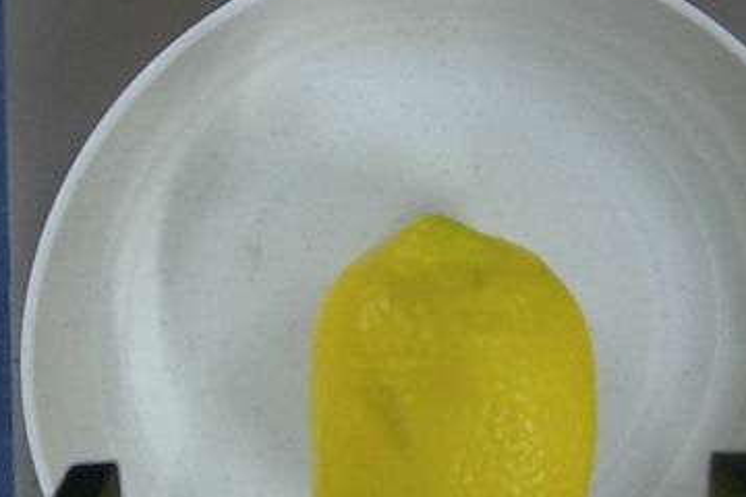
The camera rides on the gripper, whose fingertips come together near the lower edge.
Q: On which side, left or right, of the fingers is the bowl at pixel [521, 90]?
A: Right.
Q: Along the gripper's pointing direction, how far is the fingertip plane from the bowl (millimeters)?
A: ~85 mm.
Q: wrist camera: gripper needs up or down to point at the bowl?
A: Up.
